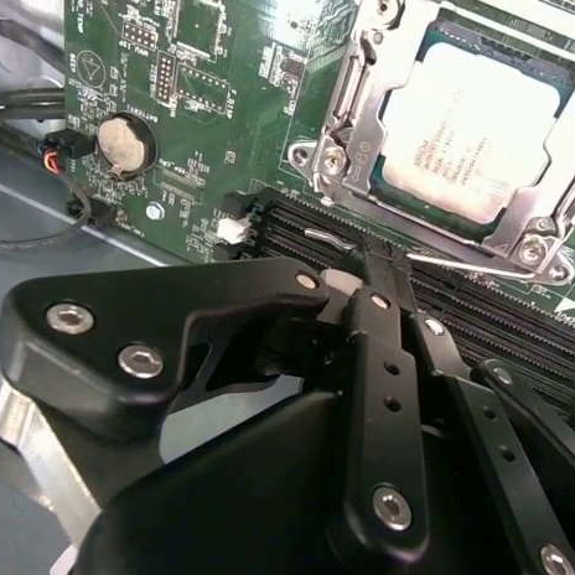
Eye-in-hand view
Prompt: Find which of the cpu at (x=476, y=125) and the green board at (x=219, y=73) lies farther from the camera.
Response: The green board.

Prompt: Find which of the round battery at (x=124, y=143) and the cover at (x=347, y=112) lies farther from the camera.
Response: The round battery.

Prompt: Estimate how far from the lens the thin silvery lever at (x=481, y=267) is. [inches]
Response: 6.5 inches.

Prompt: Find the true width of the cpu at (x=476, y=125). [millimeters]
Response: 48 millimeters.

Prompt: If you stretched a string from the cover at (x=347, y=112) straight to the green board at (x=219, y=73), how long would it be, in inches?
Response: 1.9 inches.

